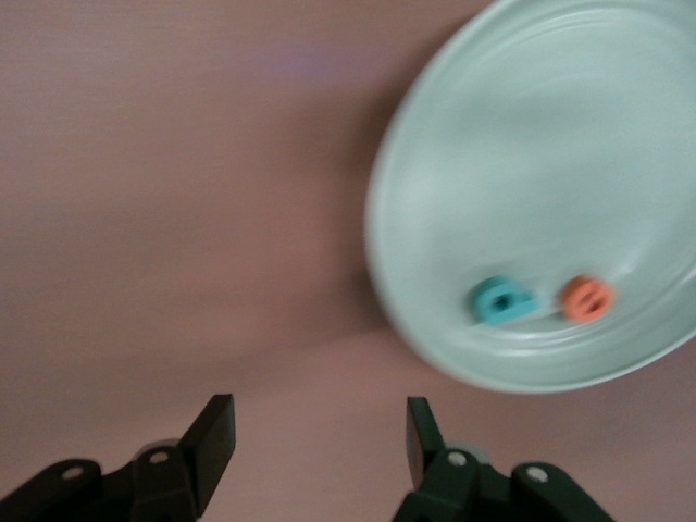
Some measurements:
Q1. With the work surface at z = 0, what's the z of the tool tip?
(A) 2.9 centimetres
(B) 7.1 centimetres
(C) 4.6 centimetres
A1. (B) 7.1 centimetres

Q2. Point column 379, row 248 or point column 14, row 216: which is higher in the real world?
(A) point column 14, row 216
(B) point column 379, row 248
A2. (B) point column 379, row 248

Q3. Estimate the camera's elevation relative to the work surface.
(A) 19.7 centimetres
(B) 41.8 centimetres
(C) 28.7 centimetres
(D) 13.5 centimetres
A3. (A) 19.7 centimetres

